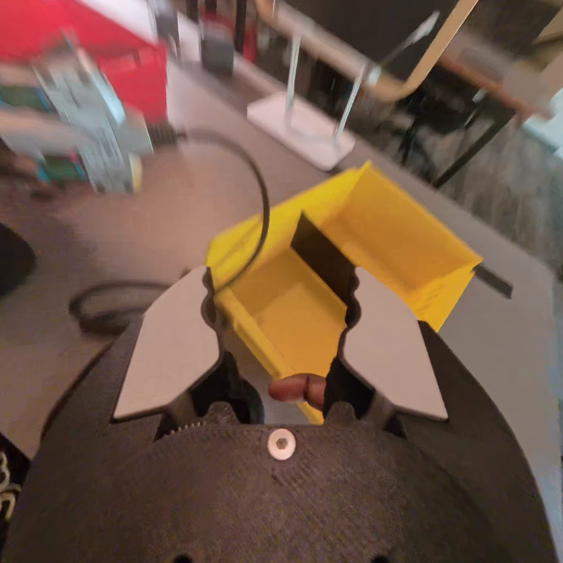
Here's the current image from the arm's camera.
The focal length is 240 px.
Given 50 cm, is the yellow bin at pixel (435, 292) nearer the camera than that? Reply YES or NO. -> YES
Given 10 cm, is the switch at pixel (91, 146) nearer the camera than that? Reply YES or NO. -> NO
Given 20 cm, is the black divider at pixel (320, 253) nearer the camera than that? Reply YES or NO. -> NO
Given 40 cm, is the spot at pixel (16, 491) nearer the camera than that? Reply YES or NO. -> YES
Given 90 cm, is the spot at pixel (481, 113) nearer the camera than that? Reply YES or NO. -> NO
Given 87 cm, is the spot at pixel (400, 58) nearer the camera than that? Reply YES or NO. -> YES
